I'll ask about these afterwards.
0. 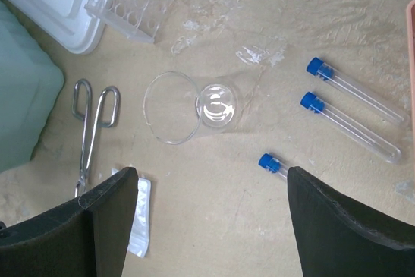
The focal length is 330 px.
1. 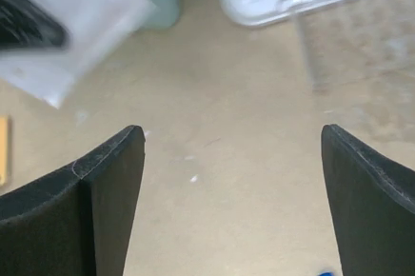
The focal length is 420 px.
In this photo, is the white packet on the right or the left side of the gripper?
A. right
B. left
B. left
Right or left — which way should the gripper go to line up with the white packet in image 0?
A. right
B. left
B. left
